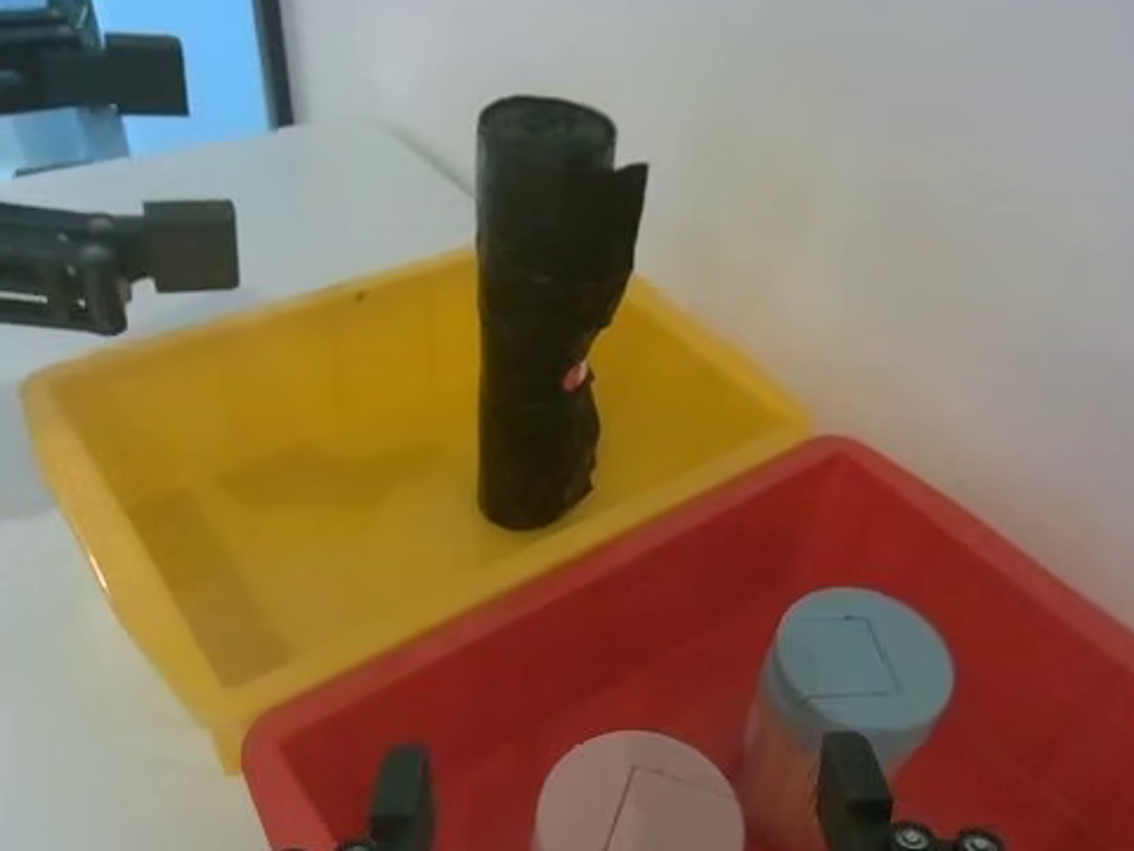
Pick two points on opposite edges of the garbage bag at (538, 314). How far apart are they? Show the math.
Real size ≈ 4.5 cm
Opposite edges: (481, 313), (616, 316)
Size in the image = √((616 - 481)² + (316 - 313)²) = 135 px
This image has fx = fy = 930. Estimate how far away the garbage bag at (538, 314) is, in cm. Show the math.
Depth = focal length · real size / size in the image = 930 · 4.5 / 135 = 31.0 cm
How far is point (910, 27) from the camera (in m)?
0.330
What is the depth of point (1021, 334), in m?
0.348
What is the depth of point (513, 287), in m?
0.296
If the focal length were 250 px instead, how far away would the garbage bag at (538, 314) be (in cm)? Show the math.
Depth = focal length · real size / size in the image = 250 · 4.5 / 135 = 8.3 cm
